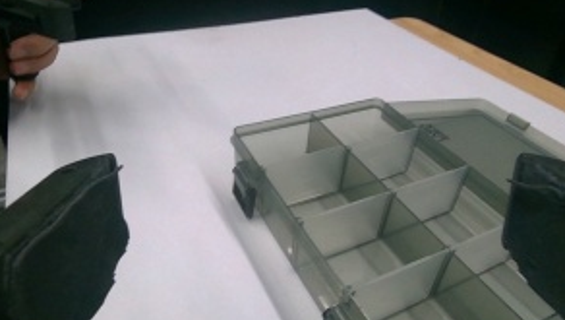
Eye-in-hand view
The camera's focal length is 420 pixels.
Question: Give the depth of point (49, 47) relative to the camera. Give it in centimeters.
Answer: 34.3 centimeters.

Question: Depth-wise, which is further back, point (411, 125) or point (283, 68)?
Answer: Point (283, 68).

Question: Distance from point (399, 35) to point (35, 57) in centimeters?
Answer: 44.8 centimeters.

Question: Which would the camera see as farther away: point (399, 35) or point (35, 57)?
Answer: Point (399, 35).

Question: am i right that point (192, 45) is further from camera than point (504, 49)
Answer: No.

